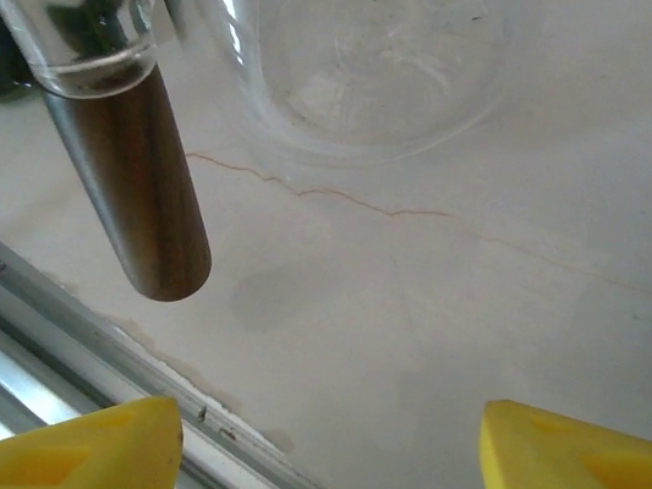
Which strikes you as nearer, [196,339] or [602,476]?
[602,476]

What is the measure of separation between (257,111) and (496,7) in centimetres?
8.8

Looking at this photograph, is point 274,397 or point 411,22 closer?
point 274,397

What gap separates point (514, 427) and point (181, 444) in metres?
0.063

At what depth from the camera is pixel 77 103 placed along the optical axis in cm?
7.6

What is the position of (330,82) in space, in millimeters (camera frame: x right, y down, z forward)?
(2, -57, 169)

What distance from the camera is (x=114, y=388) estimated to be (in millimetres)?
156

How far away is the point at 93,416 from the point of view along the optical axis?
0.081m

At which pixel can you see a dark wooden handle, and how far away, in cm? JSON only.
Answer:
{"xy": [137, 179], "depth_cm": 8.9}

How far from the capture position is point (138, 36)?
2.94 inches

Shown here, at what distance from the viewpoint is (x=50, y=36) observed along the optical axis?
67mm

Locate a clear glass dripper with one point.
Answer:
(376, 44)

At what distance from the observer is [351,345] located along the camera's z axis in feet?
0.467

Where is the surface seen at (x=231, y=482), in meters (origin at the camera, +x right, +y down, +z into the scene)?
(-0.028, 0.070, 0.139)

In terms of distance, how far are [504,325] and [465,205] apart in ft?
0.122

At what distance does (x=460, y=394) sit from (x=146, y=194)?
9.6 centimetres

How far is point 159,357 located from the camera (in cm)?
15.5

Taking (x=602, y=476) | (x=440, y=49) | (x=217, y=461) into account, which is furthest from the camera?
(x=440, y=49)

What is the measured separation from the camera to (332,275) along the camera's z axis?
0.150m
